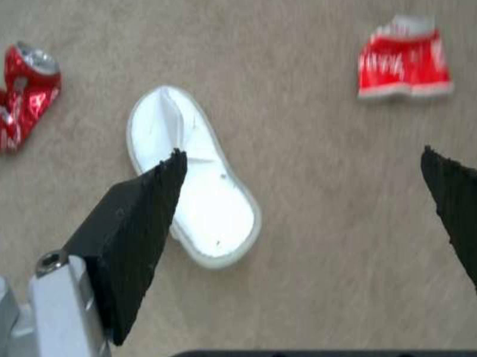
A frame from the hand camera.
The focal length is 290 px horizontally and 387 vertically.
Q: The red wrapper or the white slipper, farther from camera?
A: the red wrapper
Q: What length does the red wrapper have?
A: 14.5 cm
